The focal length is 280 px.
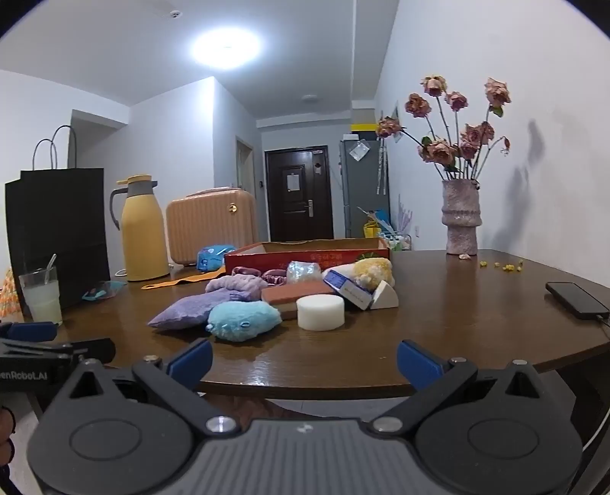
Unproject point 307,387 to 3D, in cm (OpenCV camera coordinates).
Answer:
(0.1, 9.6, 23.0)

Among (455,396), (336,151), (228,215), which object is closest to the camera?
(455,396)

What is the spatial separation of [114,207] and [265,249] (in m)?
3.512

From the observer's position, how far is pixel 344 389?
0.225 meters

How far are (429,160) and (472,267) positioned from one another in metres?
0.429

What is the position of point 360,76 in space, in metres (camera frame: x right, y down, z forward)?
(0.654, -2.396, 2.770)

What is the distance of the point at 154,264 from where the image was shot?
29.42 inches

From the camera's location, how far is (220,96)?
299.6 centimetres

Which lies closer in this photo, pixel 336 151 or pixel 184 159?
pixel 184 159

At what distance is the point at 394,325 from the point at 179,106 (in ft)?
12.073

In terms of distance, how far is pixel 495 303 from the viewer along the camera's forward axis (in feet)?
1.232

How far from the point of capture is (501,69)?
0.593 metres

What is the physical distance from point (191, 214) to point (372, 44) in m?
2.553

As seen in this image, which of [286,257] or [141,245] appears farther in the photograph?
[141,245]

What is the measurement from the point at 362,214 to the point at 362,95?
1.790 metres

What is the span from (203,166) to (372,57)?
2.241 meters

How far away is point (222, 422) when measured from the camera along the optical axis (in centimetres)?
5.6

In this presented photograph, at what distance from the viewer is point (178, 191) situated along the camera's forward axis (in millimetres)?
3016

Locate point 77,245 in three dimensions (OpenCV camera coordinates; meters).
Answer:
(-0.542, -0.072, 0.511)

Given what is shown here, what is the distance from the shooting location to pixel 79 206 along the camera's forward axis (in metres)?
0.506

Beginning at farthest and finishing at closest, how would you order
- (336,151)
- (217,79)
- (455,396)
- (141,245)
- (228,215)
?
(336,151), (217,79), (228,215), (141,245), (455,396)

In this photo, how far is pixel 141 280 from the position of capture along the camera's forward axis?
28.77 inches
